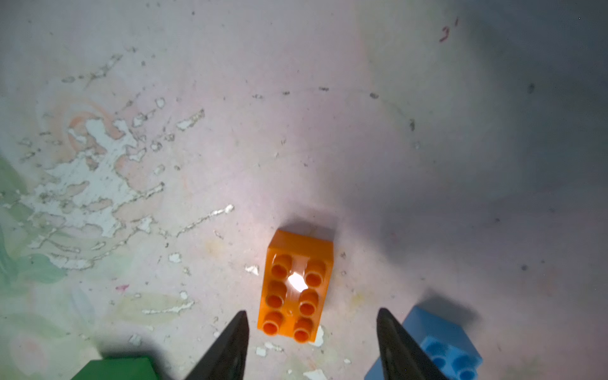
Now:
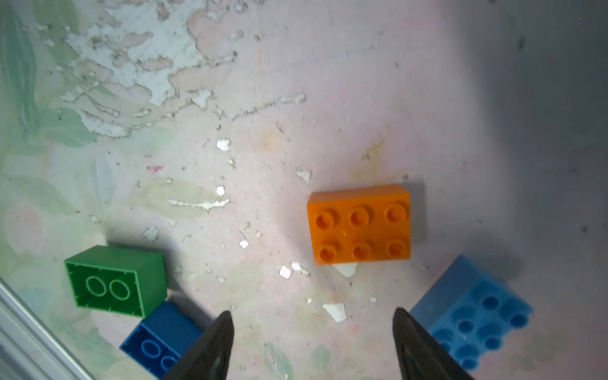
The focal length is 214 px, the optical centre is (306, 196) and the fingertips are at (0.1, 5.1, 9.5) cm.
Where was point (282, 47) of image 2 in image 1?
[201, 171]
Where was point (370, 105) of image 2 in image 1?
[293, 202]
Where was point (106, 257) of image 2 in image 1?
[103, 370]
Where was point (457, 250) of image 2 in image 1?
[409, 307]
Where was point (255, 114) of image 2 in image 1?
[194, 229]
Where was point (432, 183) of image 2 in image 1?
[369, 255]
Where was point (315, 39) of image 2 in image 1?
[227, 159]
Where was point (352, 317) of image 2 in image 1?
[333, 379]
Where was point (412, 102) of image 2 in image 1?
[329, 192]
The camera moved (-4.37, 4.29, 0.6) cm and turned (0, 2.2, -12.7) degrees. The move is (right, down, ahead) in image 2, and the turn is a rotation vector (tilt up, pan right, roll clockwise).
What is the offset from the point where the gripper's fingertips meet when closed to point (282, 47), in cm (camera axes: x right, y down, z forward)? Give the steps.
In image 1: (201, 171)
Lens distortion: small, but non-square pixels can throw off triangulation
Estimated depth ≈ 10.4 cm
Right of the camera ≈ -1.2 cm
Down from the camera ≈ -6.8 cm
From the fingertips = (right, down, depth) − fingertips = (-1.2, -6.8, 10.4) − (0.1, 5.1, 9.5) = (-1.3, -11.9, 0.9) cm
Would closing now pinch that exact spot? no
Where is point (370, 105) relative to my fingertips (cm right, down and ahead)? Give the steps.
In image 1: (293, 202)
Lens distortion: small
With the camera's turn undone = (293, 202) rotated by (0, -2.2, 12.7) degrees = (284, 198)
Shift in y = 198 − 105 = 93 px
Pixels from centre = 198 − 196 = 2 px
Depth = (focal length × move down − pixels from centre × move ahead) ÷ shift = (214 × 4.29 − 2 × 0.6) ÷ 93 = (918.06 − 1.2) ÷ 93 = 916.86 ÷ 93 = 9.9 cm
Right of the camera ≈ 3.0 cm
Down from the camera ≈ -3.9 cm
From the fingertips = (right, down, depth) − fingertips = (3.0, -3.9, 9.9) − (0.1, 5.1, 9.5) = (2.9, -9.0, 0.4) cm
Would closing now pinch that exact spot? no
